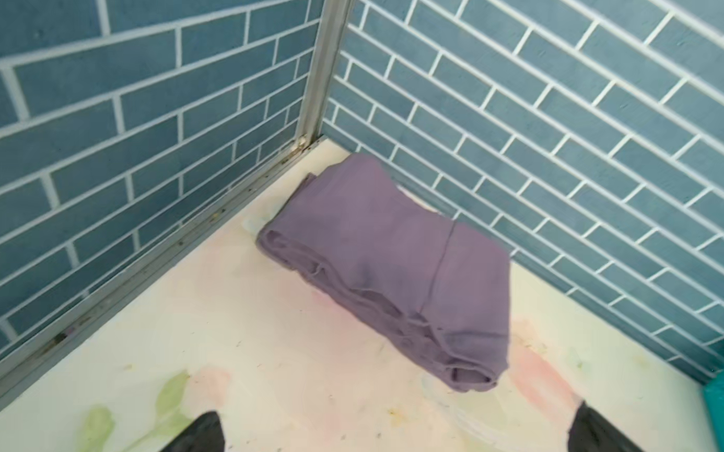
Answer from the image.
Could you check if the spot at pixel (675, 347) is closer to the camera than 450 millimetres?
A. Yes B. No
B
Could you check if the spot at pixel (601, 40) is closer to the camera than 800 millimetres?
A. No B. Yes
B
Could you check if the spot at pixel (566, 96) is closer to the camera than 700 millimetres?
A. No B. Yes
B
